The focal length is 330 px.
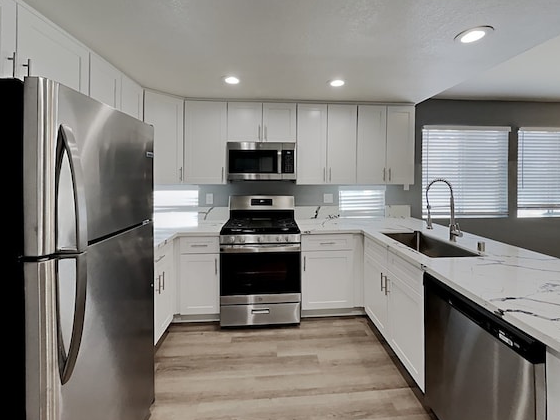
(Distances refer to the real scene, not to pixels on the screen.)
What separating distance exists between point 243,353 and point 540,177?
4279 mm

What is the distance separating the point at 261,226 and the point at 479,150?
2967 millimetres

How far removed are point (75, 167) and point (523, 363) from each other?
1634 millimetres

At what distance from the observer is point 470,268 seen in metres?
1.73

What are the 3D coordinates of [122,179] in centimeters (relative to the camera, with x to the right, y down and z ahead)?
(-69, -13, 146)

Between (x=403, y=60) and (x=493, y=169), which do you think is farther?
(x=493, y=169)

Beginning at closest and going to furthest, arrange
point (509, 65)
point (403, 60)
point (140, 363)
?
point (140, 363) → point (403, 60) → point (509, 65)

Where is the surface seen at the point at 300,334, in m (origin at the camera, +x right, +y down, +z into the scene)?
(0.19, 1.14, 3.00)

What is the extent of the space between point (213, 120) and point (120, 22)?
1.70 metres

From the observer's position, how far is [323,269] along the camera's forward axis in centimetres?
329

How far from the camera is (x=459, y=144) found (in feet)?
13.5

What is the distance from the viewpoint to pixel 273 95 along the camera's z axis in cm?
343

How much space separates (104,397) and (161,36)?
6.45 feet

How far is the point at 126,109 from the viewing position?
2.83m

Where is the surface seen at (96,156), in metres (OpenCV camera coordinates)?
(-0.68, -0.20, 1.24)

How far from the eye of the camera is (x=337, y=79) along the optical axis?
290cm

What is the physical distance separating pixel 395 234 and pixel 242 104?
2.09 meters

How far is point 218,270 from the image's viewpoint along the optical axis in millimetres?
3173

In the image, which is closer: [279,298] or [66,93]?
[66,93]

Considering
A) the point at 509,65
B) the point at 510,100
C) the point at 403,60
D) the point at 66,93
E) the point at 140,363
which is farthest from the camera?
the point at 510,100

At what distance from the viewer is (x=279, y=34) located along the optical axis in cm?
202

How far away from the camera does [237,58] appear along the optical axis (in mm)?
2419

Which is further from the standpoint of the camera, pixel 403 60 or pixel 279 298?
pixel 279 298
